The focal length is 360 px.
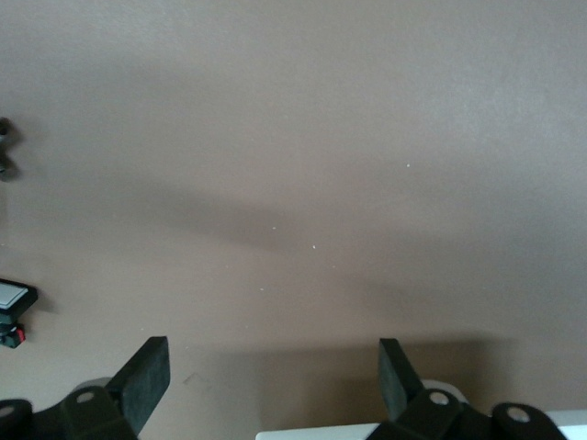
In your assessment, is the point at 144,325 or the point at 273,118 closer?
the point at 273,118

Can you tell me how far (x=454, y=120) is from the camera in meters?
0.252

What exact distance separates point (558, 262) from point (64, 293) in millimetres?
422

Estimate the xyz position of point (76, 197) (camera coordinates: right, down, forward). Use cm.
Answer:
(-17.3, -1.8, 28.4)

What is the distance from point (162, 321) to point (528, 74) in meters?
0.347

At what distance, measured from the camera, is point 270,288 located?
305mm

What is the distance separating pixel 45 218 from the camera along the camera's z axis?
0.955 feet

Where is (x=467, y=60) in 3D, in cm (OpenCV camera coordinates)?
(11.7, -10.8, 23.8)

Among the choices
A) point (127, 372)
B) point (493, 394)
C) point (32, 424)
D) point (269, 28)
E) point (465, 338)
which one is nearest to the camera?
point (32, 424)

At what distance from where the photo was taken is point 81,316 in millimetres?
323

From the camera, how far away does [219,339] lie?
0.325 metres

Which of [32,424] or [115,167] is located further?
[115,167]

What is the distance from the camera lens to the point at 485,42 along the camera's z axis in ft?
0.768

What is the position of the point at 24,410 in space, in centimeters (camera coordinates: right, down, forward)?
(-7.4, 5.2, 9.7)

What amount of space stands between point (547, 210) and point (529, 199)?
18 mm

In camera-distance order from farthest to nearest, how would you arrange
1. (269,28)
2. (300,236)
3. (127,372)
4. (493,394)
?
(493,394), (300,236), (269,28), (127,372)

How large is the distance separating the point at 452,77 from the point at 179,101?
0.191 meters

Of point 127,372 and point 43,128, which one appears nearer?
point 127,372

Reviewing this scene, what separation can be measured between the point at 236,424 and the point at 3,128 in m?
0.333

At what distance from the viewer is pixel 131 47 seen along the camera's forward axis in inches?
9.64

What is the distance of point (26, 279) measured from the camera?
0.312 m

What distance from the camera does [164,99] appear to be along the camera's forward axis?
0.838 ft

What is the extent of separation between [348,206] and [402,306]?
0.104 m
